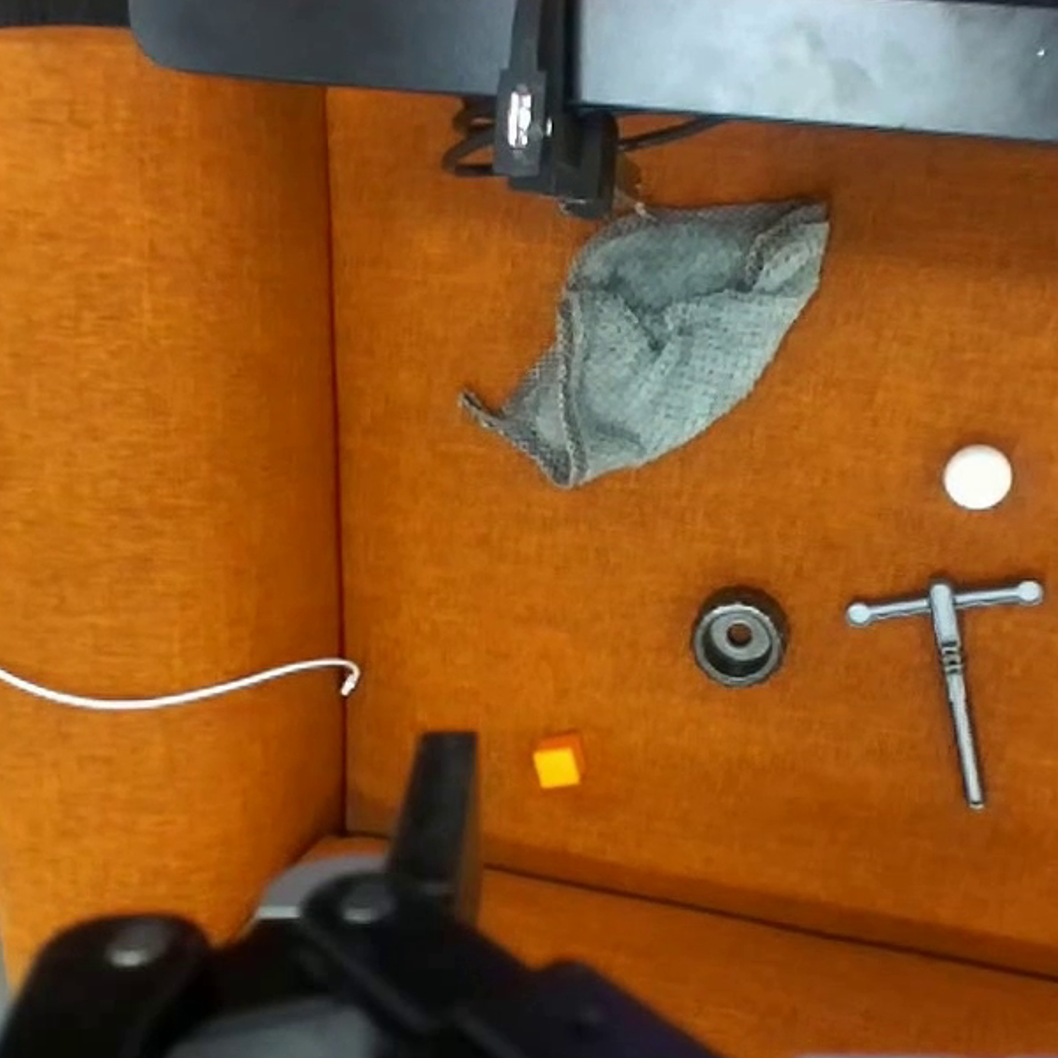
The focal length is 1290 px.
Which is it in the photo: is the white ball at (976, 480) to the left or to the right of the grey cloth at (676, 337)?
Answer: right
On screen, relative to the grey cloth at (676, 337), is the orange cube at (559, 760) up or down?
Answer: down
Does the grey cloth at (676, 337) come in narrower than 94 millimeters? Return a boolean.
Answer: false
Is the white ball at (976, 480) on the right-hand or left-hand side of the orange cube at (559, 760) in this picture?
Answer: right
Which direction in the image, down or up, should the white ball at (976, 480) be moved toward the orange cube at (559, 760)?
Answer: down
